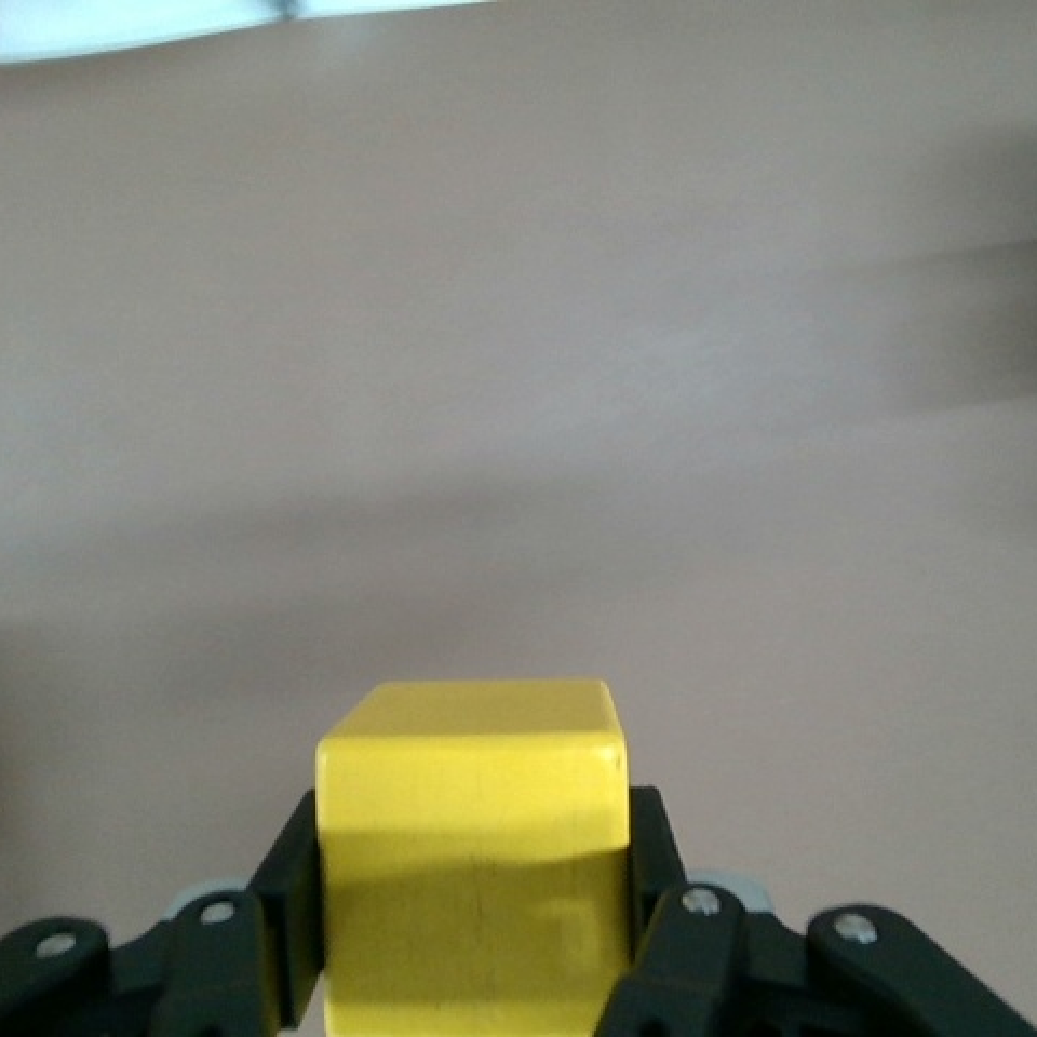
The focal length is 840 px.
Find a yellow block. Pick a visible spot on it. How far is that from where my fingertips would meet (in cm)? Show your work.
Where the fingertips would meet: pixel (481, 826), depth ≈ 16.4 cm
Yellow block: pixel (472, 798), depth ≈ 13.6 cm
Ahead = object depth - fingertip depth = 13.6 - 16.4 = -2.8 cm
Right of the fingertips ≈ 0.0 cm
Down from the fingertips ≈ -1.5 cm
Straight-line distance = sqrt(ahead^2 + right^2 + down^2) = sqrt((-2.8)^2 + 0.0^2 + (-1.5)^2) = 3.2 cm
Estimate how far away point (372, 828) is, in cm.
13.7
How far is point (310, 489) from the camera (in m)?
0.573
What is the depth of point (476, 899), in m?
0.135
